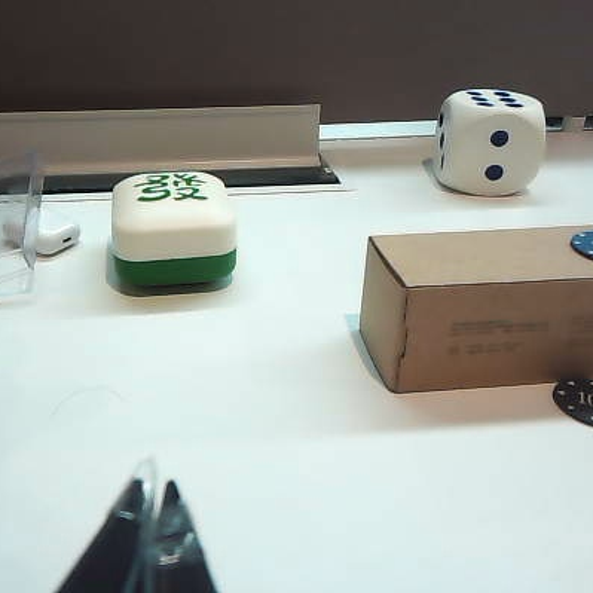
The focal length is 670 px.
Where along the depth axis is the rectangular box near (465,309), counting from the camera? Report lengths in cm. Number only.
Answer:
35.8
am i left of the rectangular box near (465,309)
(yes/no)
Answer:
yes
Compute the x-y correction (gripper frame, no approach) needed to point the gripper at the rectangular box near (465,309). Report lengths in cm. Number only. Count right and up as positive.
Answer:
13.9, -12.8
